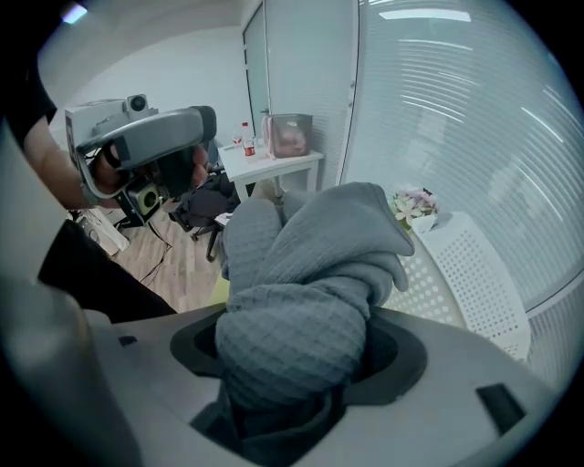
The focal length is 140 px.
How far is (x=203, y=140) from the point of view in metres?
0.075

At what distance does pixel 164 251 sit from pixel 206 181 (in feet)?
3.275

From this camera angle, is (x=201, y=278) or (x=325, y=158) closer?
(x=325, y=158)

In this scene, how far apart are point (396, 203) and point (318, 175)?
2.433 ft

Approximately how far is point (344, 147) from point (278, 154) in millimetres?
387

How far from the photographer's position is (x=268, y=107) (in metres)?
1.185

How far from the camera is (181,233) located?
138.2 cm

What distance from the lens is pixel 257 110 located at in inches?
59.49

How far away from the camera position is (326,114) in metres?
0.659

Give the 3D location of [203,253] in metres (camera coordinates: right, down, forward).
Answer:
(-0.897, 0.196, 1.233)

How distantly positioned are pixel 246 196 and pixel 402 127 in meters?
0.836

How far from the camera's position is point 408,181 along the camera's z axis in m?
0.467

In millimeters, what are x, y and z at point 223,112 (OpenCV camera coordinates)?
(-1055, -1835, 1560)

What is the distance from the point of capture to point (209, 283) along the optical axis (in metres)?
1.046

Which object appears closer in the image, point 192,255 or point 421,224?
point 421,224

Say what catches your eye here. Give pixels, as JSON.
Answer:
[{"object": "bunched cloth", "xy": [310, 274]}, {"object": "basket", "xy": [464, 274]}]

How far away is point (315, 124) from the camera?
776 mm

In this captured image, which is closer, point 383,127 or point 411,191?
point 411,191
